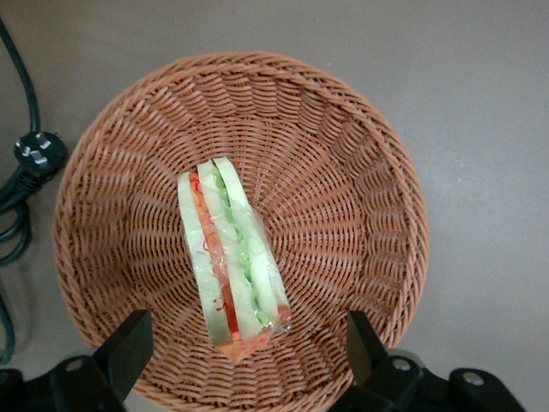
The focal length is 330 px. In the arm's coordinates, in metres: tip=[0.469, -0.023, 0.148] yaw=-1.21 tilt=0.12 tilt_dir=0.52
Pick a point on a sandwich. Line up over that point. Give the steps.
Sandwich: at (229, 257)
Spot straight below the gripper: (258, 292)
Offset right in the picture ≈ -0.020 m
Offset up in the picture ≈ 0.020 m
Picture right, in the arm's axes = (cos(yaw), sin(yaw)) = (cos(-1.21), sin(-1.21)) = (0.353, -0.936)
Picture up, in the arm's axes = (-sin(yaw), cos(yaw)) = (0.936, 0.353)
Move = offset right × picture right + offset up × picture up = -0.020 × (0.353, -0.936) + 0.020 × (0.936, 0.353) = (0.012, 0.026) m
Goal = tip + move = (0.469, -0.023) + (0.012, 0.026) = (0.481, 0.003) m
Distance to move = √(0.012² + 0.026²) = 0.029 m
Lined up before moving (within 0.02 m)? 0.029 ≥ 0.02, so no
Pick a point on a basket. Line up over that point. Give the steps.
Basket: at (360, 172)
Spot straight below the gripper: (258, 292)
Offset right in the picture ≈ 0.082 m
Offset up in the picture ≈ 0.079 m
Picture right, in the arm's axes = (cos(yaw), sin(yaw)) = (cos(-1.21), sin(-1.21)) = (0.353, -0.936)
Picture up, in the arm's axes = (-sin(yaw), cos(yaw)) = (0.936, 0.353)
Move = offset right × picture right + offset up × picture up = 0.082 × (0.353, -0.936) + 0.079 × (0.936, 0.353) = (0.103, -0.049) m
Goal = tip + move = (0.469, -0.023) + (0.103, -0.049) = (0.572, -0.072) m
Distance to move = √(0.103² + (-0.049)²) = 0.114 m
Lined up before moving (within 0.02 m)? 0.114 ≥ 0.02, so no
